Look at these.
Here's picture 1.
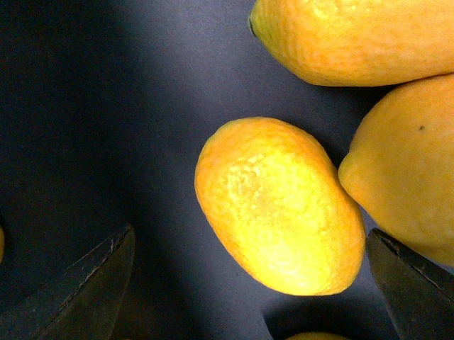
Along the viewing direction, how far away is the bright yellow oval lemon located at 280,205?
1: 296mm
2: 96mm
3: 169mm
2
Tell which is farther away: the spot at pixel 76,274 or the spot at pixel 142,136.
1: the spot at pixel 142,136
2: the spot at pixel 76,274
1
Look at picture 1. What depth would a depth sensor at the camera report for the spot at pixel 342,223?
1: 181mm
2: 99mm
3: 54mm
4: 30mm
2
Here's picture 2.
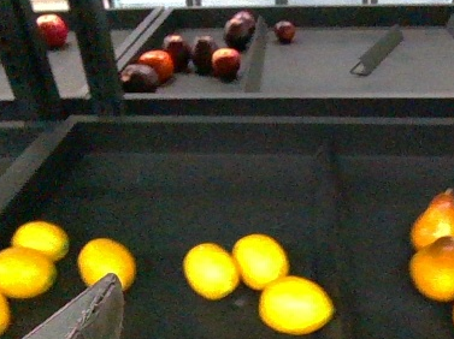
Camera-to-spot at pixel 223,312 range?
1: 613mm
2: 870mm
1
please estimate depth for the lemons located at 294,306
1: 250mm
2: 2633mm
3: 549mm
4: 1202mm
3
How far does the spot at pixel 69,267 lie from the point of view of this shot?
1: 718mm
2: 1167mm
1
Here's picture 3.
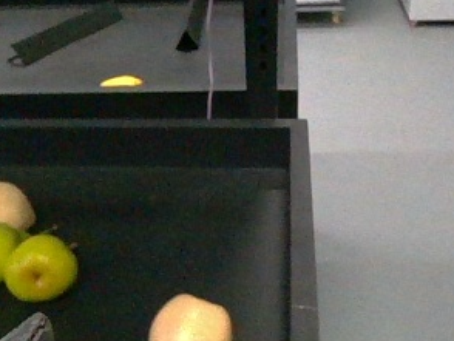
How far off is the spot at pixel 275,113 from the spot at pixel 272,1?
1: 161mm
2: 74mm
1
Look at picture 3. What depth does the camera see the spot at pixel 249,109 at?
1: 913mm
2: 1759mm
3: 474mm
1
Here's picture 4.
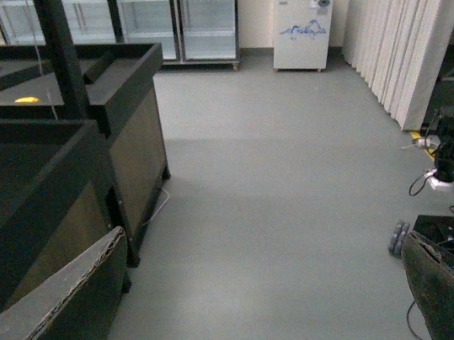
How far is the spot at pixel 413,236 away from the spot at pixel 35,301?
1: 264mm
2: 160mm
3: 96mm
3
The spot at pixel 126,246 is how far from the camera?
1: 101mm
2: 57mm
1
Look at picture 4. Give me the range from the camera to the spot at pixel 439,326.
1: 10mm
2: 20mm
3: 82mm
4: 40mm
3
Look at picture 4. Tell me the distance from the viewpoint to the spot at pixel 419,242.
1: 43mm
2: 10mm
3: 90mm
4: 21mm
3
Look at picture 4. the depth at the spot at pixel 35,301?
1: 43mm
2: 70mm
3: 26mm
2
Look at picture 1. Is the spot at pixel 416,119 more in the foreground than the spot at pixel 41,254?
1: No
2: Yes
2
